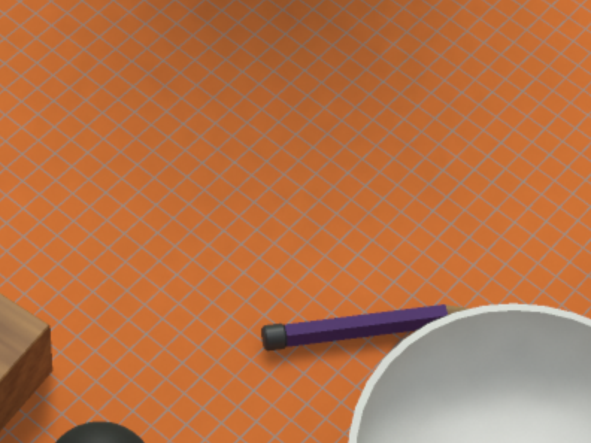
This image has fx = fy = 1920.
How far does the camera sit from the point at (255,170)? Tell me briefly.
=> Close to 0.830 metres.
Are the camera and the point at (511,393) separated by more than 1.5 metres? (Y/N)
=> N.
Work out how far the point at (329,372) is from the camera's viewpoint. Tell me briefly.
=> About 0.779 metres.
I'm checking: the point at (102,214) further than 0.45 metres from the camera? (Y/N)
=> Y.
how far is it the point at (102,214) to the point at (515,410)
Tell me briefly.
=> About 0.192 metres.
